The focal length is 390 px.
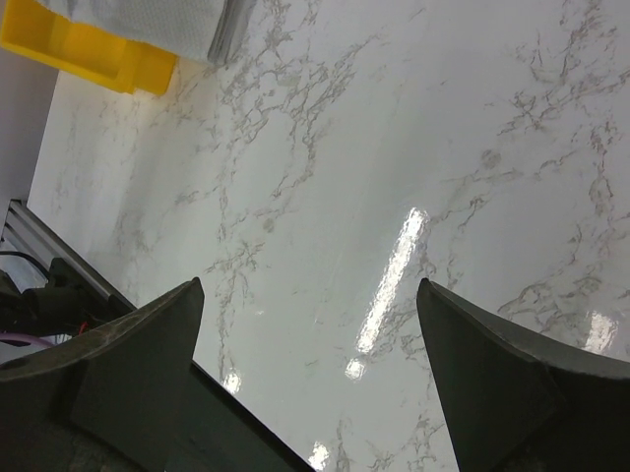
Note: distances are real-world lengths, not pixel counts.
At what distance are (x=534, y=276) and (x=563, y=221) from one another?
0.04m

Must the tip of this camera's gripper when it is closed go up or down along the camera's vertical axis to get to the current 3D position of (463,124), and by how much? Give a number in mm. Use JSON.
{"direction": "up", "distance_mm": 100}

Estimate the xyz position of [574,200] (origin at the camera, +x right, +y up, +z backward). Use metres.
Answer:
(0.159, 0.022, -0.232)

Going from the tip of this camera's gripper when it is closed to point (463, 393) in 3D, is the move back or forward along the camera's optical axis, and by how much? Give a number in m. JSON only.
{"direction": "back", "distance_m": 0.044}

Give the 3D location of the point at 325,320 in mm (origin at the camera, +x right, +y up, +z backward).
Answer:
(10, -69, -322)

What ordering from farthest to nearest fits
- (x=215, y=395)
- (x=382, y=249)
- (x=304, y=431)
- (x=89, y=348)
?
(x=215, y=395), (x=304, y=431), (x=382, y=249), (x=89, y=348)

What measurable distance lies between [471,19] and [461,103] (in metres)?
0.06

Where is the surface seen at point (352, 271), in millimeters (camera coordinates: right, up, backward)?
(32, -28, -310)

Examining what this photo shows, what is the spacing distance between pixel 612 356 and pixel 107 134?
582 millimetres

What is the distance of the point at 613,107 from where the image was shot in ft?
0.73

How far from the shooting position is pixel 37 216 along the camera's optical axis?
623mm

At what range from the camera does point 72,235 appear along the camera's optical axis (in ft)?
1.83

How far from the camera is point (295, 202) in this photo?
34.4cm

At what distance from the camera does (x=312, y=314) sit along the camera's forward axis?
0.33 meters

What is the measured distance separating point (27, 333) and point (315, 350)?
1.168ft

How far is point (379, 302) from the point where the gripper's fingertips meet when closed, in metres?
0.16

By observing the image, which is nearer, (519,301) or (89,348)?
(89,348)

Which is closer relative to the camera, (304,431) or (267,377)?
(304,431)

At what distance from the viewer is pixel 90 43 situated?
55.3cm

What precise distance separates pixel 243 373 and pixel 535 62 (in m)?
0.34

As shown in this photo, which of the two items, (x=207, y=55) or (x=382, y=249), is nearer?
(x=382, y=249)

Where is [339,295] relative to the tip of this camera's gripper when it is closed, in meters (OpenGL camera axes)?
(0.023, -0.027, -0.167)

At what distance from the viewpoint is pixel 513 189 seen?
0.25 m

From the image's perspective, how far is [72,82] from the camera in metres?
0.58

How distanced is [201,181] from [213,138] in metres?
0.05

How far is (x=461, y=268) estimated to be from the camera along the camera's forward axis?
26.5 cm

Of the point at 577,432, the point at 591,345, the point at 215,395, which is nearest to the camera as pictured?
the point at 577,432
